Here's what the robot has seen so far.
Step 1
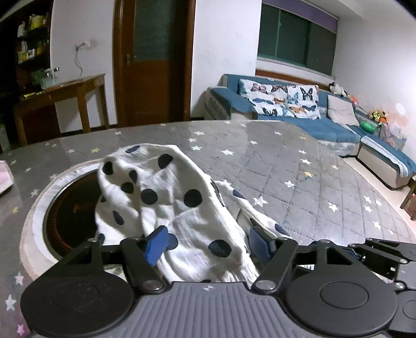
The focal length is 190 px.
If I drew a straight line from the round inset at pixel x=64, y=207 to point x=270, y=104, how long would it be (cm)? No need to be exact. About 214 cm
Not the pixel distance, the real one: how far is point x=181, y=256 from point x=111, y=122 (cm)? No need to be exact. About 236 cm
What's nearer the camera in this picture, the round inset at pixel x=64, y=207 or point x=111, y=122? The round inset at pixel x=64, y=207
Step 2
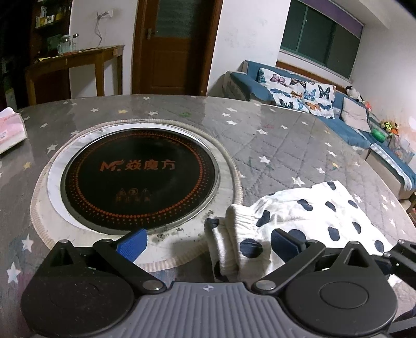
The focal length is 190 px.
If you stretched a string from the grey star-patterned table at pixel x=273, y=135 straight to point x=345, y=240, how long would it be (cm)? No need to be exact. About 30 cm
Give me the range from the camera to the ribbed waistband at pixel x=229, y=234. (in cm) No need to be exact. About 16 cm
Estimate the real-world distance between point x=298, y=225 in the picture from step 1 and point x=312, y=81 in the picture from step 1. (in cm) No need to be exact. About 324 cm
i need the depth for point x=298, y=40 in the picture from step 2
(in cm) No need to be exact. About 224 cm
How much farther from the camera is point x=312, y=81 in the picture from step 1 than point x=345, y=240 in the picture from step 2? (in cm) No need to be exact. 236 cm
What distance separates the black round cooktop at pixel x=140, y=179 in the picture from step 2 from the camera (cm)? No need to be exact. About 25 cm
